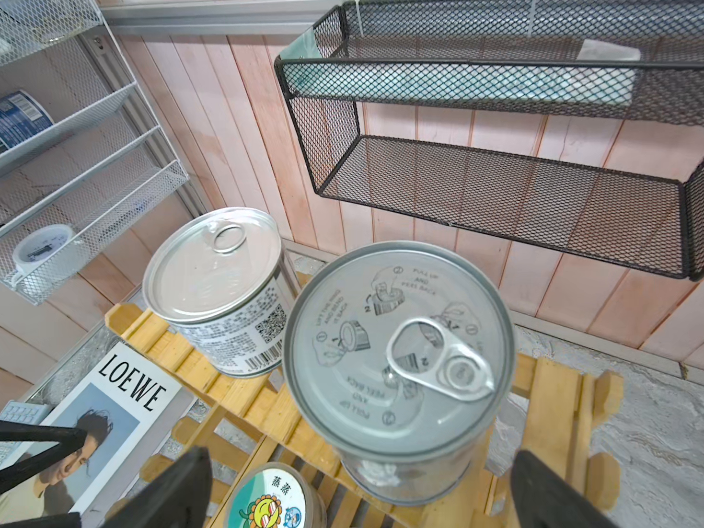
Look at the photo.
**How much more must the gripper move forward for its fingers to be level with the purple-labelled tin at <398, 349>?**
0.03 metres

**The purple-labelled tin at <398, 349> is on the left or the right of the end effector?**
right

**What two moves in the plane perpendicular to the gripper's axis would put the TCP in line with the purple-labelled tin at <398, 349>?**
right 0.01 metres, up 0.02 metres

